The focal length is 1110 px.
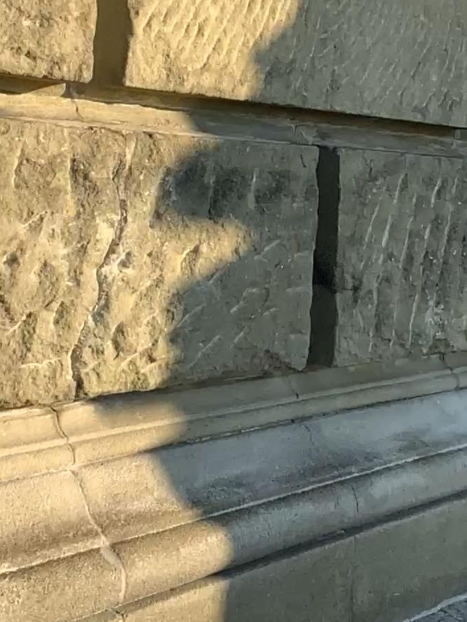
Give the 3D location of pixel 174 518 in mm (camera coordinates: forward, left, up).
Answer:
(1896, 98, -341)

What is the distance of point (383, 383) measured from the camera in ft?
8.05

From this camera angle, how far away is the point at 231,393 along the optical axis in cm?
214

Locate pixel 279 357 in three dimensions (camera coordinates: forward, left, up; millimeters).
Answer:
(2131, -86, -87)

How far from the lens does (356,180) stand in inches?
88.3

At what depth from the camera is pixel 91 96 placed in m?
1.78

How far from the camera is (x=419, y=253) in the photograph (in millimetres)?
2409

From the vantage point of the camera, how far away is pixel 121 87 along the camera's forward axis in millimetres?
1818

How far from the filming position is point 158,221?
1.85m

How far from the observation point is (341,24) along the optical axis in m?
2.12

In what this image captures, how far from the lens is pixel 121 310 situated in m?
1.81
